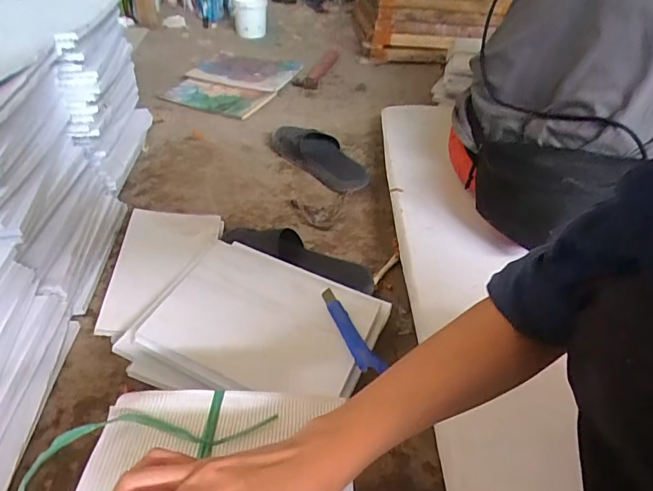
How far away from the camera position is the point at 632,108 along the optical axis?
62.2cm

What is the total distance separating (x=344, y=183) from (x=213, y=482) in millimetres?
836

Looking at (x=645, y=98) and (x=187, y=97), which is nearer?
(x=645, y=98)

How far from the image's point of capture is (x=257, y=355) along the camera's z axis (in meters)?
0.61

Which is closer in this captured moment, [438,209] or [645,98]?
[645,98]

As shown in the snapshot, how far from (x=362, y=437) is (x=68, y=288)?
1.908 feet

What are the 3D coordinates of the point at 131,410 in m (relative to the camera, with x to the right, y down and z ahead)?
(-0.154, 0.130, 0.377)

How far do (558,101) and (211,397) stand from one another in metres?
0.61

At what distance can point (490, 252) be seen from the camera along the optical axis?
78.3cm

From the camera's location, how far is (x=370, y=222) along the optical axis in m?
0.96

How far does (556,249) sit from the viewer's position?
321 mm

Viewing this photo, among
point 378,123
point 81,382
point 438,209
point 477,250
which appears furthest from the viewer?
point 378,123

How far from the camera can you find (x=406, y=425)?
0.32 meters

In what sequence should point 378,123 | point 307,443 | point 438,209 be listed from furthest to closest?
point 378,123 > point 438,209 > point 307,443

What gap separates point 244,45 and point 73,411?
1.39 metres

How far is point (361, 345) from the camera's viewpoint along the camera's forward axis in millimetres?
638

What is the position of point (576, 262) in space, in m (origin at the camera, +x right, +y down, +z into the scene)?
(0.166, 0.011, 0.317)

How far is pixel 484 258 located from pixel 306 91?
87.4cm

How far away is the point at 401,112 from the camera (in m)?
1.13

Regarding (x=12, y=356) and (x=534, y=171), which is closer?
(x=12, y=356)

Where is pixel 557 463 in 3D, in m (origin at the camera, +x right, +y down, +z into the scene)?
(0.245, 0.231, 0.507)

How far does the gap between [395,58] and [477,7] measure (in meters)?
0.33

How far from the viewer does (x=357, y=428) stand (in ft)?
1.01
